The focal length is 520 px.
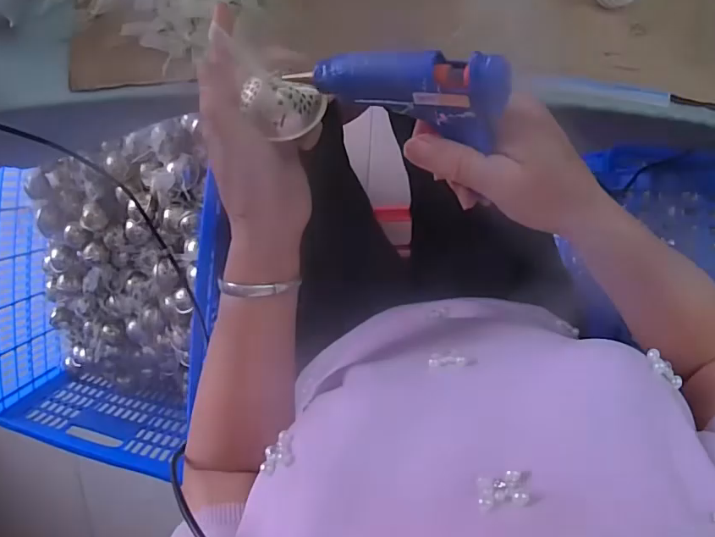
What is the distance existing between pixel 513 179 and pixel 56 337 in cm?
112.1

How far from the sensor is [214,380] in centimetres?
35.1

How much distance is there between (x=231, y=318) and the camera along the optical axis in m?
0.343

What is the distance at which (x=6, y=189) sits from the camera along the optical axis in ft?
2.593

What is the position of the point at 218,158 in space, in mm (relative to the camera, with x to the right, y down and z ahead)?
(-84, -65, 302)

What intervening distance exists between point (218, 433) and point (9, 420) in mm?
787

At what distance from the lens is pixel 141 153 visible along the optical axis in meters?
0.807

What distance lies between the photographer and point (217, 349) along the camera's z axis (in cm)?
34.9

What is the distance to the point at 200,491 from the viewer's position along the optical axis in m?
0.333

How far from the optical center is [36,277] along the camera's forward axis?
94.3 centimetres

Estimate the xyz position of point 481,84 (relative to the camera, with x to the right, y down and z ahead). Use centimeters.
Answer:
(5.8, -8.6, 22.9)

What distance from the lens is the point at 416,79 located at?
0.771 ft

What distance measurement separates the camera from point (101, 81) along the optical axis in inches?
15.23

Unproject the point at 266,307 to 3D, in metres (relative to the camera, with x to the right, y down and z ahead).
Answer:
(-0.061, 0.026, 0.345)
